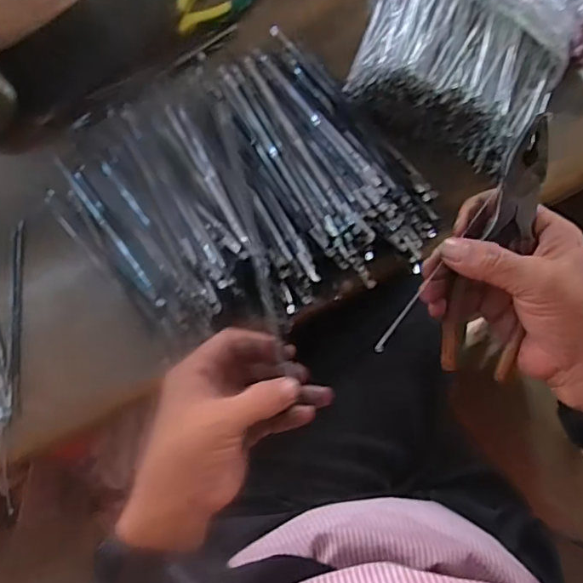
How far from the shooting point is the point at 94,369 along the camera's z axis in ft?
1.62

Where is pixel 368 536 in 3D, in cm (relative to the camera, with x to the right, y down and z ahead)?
(5.5, 17.6, 37.0)

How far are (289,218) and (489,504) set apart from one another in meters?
0.31

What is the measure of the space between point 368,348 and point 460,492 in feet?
0.51

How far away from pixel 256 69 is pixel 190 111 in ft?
0.23

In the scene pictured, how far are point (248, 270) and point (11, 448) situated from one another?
0.866 ft

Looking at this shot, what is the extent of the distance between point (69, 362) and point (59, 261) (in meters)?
0.09

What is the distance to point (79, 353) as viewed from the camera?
494mm

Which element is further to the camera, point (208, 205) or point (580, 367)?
point (208, 205)

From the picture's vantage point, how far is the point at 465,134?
0.48 metres

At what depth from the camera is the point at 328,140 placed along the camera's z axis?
1.541ft

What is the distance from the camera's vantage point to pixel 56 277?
500mm

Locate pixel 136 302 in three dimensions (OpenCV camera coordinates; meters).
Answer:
(-0.140, 0.012, 0.487)

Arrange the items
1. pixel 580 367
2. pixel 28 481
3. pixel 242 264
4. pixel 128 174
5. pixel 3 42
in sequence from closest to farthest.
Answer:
pixel 580 367, pixel 242 264, pixel 128 174, pixel 3 42, pixel 28 481

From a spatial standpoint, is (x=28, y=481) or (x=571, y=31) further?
(x=28, y=481)

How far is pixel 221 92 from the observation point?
0.49m

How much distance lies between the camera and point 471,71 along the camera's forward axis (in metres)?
0.45

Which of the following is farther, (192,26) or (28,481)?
(28,481)

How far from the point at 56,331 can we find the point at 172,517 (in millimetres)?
265

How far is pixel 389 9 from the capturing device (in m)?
0.48

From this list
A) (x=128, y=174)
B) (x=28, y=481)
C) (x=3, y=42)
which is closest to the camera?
(x=128, y=174)

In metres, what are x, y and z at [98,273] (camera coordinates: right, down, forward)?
(-0.178, -0.015, 0.497)

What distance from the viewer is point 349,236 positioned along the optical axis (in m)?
0.44
